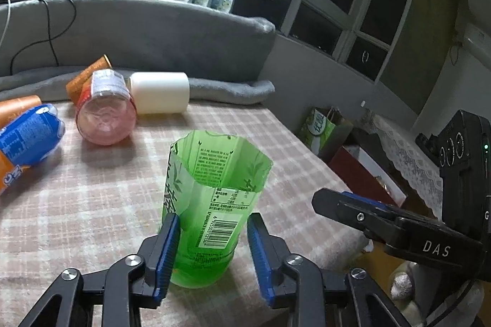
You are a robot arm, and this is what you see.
estimated width of the green plastic cup (inches)	2
